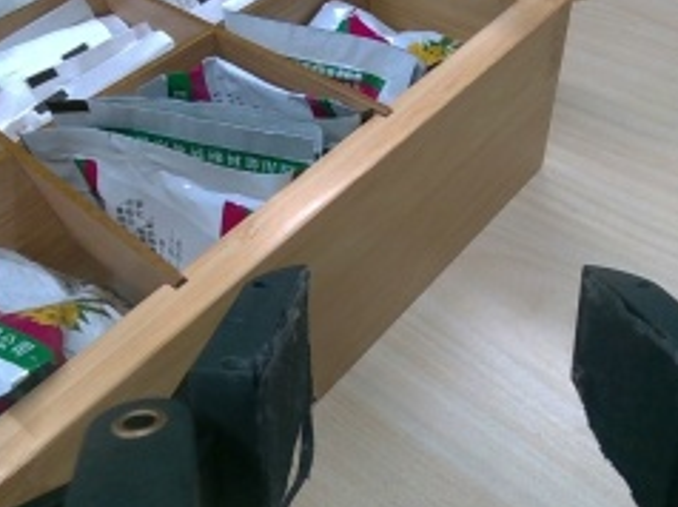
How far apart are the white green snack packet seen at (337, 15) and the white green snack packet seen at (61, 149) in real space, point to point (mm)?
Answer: Roughly 104 mm.
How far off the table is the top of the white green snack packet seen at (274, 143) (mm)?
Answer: Roughly 82 mm.
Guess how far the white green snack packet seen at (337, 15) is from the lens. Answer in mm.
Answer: Roughly 217 mm.
